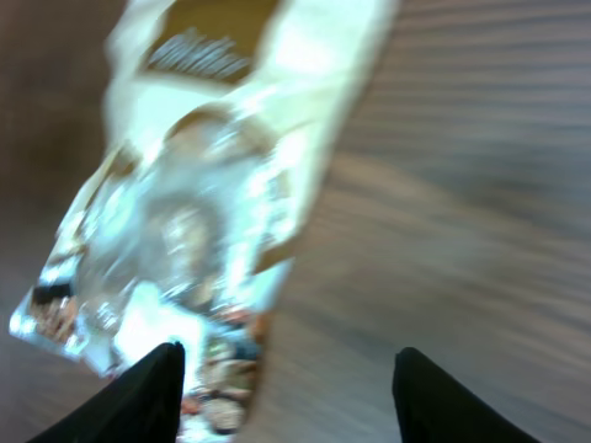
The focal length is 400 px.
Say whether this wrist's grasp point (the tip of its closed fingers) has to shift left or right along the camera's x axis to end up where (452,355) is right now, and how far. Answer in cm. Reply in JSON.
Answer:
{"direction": "right", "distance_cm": 6.3}

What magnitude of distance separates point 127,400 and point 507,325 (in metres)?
0.14

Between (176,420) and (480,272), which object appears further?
(480,272)

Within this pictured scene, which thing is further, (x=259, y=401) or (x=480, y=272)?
(x=259, y=401)

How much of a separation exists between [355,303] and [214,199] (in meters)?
0.08

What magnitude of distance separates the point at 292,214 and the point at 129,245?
88 millimetres

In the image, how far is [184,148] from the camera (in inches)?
7.37

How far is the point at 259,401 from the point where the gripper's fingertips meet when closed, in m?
0.12

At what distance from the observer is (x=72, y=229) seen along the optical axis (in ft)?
0.76

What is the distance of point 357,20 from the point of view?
0.530 feet

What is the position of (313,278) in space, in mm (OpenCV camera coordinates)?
(8, 26, 185)

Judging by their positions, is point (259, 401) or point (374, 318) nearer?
point (374, 318)

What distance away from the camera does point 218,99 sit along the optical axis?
175mm

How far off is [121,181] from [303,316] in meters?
0.12

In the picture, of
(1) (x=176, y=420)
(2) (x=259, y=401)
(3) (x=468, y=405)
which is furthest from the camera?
(2) (x=259, y=401)

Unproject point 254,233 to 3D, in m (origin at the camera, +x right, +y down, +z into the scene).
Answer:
(-0.019, 0.005, 0.185)

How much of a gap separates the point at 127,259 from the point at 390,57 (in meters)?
0.16

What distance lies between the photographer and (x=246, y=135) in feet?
0.57

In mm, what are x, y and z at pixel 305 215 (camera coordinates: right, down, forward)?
(5, -3, 186)

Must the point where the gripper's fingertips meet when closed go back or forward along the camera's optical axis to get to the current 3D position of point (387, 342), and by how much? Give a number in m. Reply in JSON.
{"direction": "forward", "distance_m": 0.074}

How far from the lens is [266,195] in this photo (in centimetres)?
18.2

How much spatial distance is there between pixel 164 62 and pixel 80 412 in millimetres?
171

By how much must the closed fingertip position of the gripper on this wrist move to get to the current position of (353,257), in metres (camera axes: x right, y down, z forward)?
(0.027, -0.019, 0.081)

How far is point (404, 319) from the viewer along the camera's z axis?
0.17m

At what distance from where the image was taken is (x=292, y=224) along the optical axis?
18.5 cm

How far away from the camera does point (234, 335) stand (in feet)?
0.60

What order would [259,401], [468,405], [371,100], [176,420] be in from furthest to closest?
[259,401]
[371,100]
[176,420]
[468,405]
